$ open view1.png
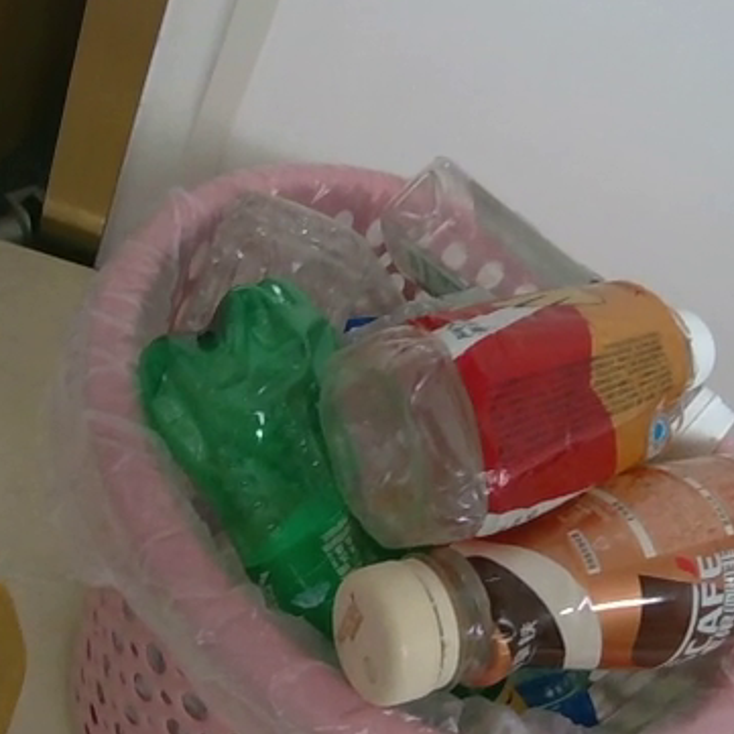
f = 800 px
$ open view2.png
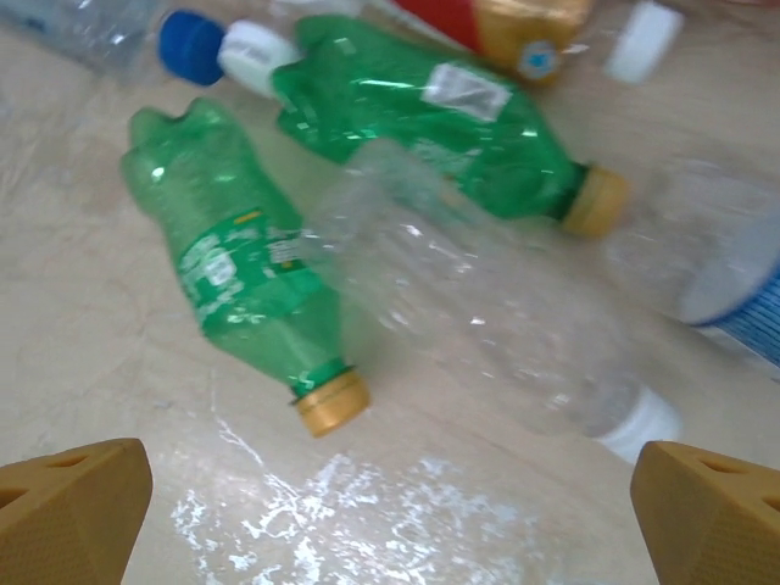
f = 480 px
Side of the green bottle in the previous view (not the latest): left.
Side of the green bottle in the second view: left.
